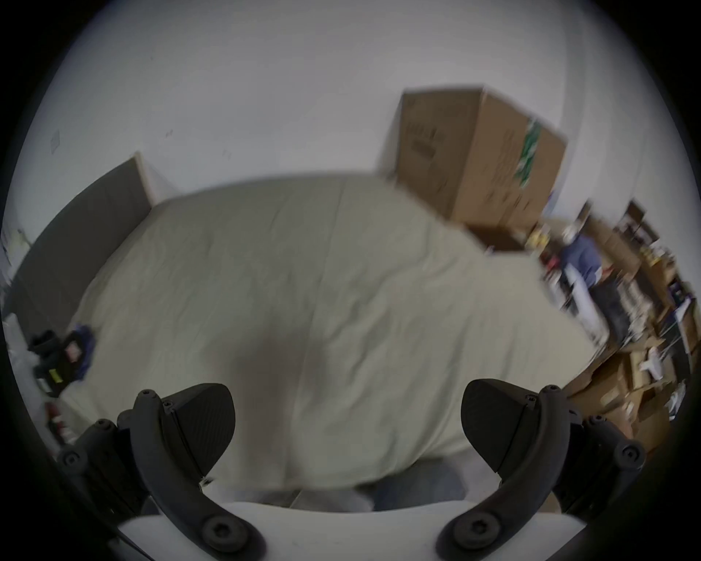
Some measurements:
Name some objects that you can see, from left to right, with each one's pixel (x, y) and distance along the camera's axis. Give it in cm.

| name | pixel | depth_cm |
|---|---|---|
| beige bed sheet | [347, 325] | 36.4 |
| large cardboard box | [475, 158] | 48.5 |

